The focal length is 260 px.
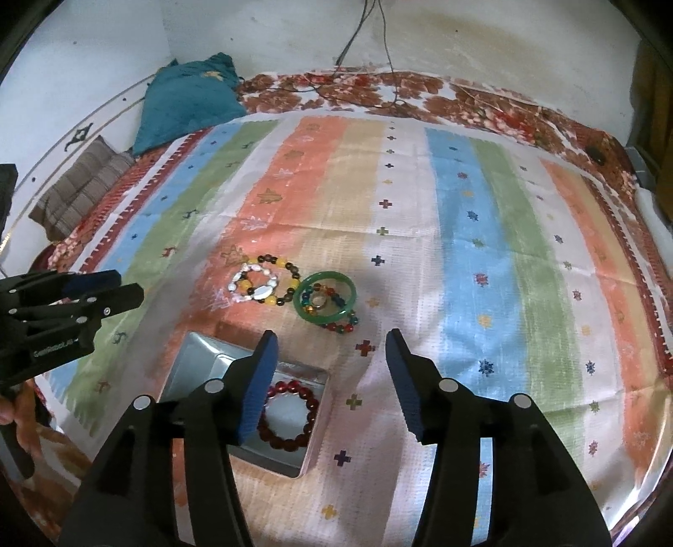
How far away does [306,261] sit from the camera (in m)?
0.33

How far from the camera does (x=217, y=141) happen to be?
57.0 cm

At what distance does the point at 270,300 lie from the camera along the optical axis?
293 mm

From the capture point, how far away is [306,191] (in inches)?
16.15

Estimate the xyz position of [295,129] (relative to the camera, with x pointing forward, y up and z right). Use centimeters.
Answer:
(55.0, 35.2, -9.9)

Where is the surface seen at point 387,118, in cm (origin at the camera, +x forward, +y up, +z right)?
(57.3, 40.5, 13.3)

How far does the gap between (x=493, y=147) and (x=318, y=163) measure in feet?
1.45

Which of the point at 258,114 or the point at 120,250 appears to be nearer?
the point at 120,250

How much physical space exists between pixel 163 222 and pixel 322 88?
647 mm

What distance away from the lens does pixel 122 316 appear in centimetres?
28.2

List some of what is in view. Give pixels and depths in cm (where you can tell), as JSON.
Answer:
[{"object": "striped cloth", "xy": [483, 235], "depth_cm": 33.5}, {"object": "metal tin", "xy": [184, 362], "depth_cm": 20.1}, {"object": "green bangle", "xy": [326, 301]}, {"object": "dark red bead bracelet", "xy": [294, 414]}, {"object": "yellow-and-dark bead bracelet", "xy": [290, 269]}]

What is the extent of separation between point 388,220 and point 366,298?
0.428ft

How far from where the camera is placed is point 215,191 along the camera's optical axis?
0.43 m

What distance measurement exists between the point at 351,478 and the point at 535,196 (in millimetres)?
559

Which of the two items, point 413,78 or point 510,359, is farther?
point 413,78

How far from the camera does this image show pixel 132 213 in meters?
0.43

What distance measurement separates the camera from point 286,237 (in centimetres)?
35.3

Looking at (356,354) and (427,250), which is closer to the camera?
(356,354)
